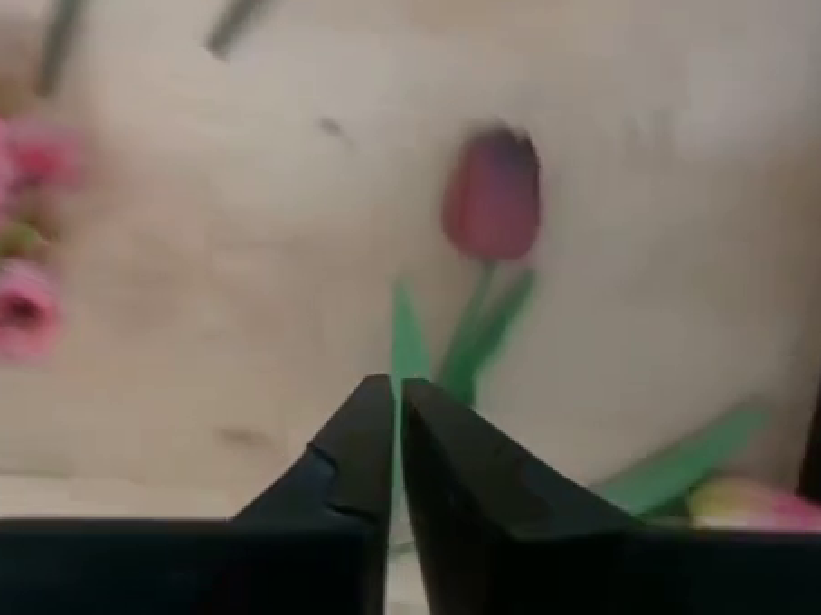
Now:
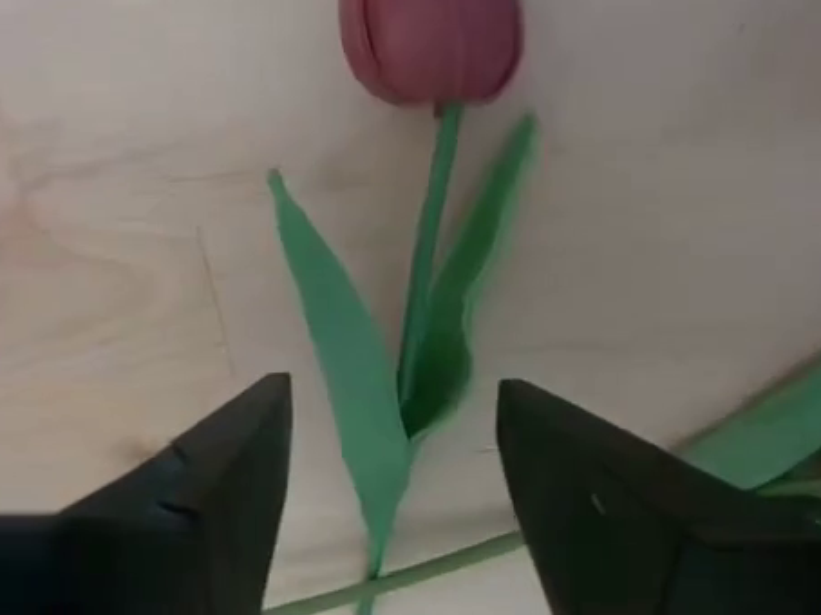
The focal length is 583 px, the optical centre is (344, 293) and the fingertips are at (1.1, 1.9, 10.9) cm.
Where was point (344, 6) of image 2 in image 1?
[447, 200]
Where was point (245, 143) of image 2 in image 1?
[359, 251]
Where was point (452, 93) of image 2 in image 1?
[496, 252]
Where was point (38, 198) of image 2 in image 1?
[221, 254]
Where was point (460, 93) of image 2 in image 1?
[500, 253]
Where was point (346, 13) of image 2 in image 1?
[448, 204]
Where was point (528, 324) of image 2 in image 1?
[513, 398]
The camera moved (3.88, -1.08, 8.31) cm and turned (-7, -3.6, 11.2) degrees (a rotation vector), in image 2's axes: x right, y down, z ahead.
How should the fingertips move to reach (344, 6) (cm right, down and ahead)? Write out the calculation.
In image 1: (447, 200)
Lens distortion: small
With the camera's turn undone = (447, 200) rotated by (7, 3.6, -11.2) degrees = (461, 101)
Disparity in x = 461 - 344 = 117 px
Pixels from centre = 461 - 344 = 117 px
Depth = (focal length * move right - pixels from centre * move ahead) / disparity = (583 * 3.88 - 117 * 8.31) / 117 = (2262.04 - 972.27) / 117 = 1289.77 / 117 = 11.0 cm
Right of the camera = (x - centre x) * depth / focal length = (344 - 344) * 11.0 / 583 = 0.0 cm
Down from the camera = (y - centre y) * depth / focal length = (6 - 293) * 11.0 / 583 = -5.4 cm
Offset = (right, down, depth) - fingertips = (0.0, -5.4, 11.0) - (1.1, 1.9, 10.9) = (-1.1, -7.3, 0.1) cm
Would the fingertips close on that exact spot? no
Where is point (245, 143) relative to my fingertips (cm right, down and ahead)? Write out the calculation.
In image 1: (359, 251)
Lens distortion: small
With the camera's turn undone = (359, 251) rotated by (7, 3.6, -11.2) degrees = (380, 173)
Disparity in x = 380 - 245 = 135 px
Pixels from centre = 380 - 344 = 36 px
Depth = (focal length * move right - pixels from centre * move ahead) / disparity = (583 * 3.88 - 36 * 8.31) / 135 = (2262.04 - 299.16) / 135 = 1962.88 / 135 = 14.5 cm
Right of the camera = (x - centre x) * depth / focal length = (245 - 344) * 14.5 / 583 = -2.5 cm
Down from the camera = (y - centre y) * depth / focal length = (143 - 293) * 14.5 / 583 = -3.7 cm
Offset = (right, down, depth) - fingertips = (-2.5, -3.7, 14.5) - (1.1, 1.9, 10.9) = (-3.6, -5.6, 3.6) cm
Would the fingertips close on that exact spot? no
